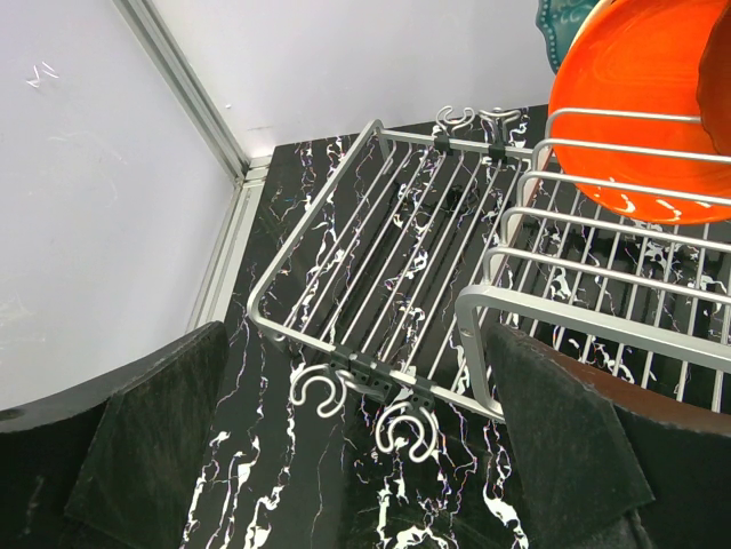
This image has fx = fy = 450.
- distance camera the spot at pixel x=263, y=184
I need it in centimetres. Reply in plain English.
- From the viewpoint of this photo, the spot at pixel x=263, y=184 is 69.8 centimetres away.
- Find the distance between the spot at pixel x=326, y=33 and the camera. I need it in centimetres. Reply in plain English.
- The estimated depth of the spot at pixel x=326, y=33 from the camera is 57.2 centimetres.
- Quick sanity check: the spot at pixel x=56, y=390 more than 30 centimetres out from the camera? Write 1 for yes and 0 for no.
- 1
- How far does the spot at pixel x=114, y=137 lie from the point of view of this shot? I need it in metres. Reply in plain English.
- The z-distance from the camera to the spot at pixel x=114, y=137 is 0.513 metres.
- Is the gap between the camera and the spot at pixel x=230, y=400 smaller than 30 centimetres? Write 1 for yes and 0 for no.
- 0
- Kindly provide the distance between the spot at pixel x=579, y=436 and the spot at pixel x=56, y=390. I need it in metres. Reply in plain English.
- A string stretched from the spot at pixel x=579, y=436 to the spot at pixel x=56, y=390 would measure 0.490 metres.
